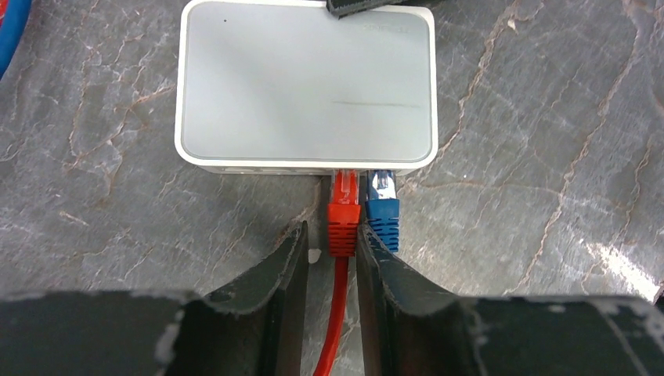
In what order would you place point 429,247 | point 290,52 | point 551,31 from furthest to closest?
point 551,31 > point 429,247 > point 290,52

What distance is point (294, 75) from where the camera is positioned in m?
0.13

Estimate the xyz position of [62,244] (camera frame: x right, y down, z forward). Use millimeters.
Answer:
(-115, 23, 140)

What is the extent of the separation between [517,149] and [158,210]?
0.17 meters

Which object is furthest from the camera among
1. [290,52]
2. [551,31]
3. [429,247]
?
[551,31]

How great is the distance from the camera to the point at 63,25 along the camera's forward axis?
14.8cm

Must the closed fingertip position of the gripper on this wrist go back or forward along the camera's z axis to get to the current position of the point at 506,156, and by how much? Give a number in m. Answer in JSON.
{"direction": "forward", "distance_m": 0.021}

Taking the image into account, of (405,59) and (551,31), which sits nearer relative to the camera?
(405,59)

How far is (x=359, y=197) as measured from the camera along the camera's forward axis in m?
0.16

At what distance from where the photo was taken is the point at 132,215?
0.475ft

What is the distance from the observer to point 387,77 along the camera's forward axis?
0.450 feet

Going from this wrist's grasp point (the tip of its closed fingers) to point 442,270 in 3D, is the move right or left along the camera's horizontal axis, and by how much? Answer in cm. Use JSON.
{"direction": "right", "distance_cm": 5.2}

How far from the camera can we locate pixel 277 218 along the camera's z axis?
15.3cm

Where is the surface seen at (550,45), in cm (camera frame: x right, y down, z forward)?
(11.4, -7.7, 18.0)

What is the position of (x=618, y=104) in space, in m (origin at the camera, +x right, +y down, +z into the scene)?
(0.152, -0.046, 0.182)

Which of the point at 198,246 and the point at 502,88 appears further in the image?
the point at 502,88

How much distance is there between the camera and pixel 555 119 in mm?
176

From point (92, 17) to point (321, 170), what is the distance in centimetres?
12.4

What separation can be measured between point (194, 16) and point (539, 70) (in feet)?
0.56

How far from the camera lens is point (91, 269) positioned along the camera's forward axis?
141mm

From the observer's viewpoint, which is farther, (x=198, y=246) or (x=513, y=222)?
(x=513, y=222)

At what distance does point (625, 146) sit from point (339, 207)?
0.532 ft

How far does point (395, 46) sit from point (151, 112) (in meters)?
0.11

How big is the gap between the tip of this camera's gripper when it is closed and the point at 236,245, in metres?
0.04

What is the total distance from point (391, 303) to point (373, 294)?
1.9cm

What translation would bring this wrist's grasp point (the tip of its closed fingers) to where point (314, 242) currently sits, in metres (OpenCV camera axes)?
(-0.008, 0.006, 0.005)

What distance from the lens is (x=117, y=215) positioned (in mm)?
144
